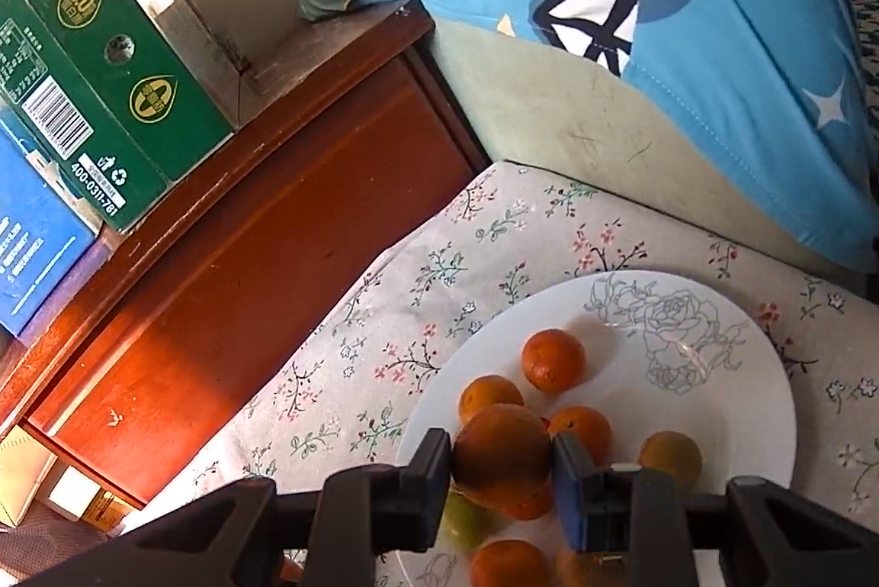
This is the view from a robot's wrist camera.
A gripper closing on the small orange near x=553, y=356 needs an opening of about 3.1 cm.
The z-distance from the camera to the white plate is 26.6 cm.
The depth of the small orange near x=553, y=356 is 27.6 cm.
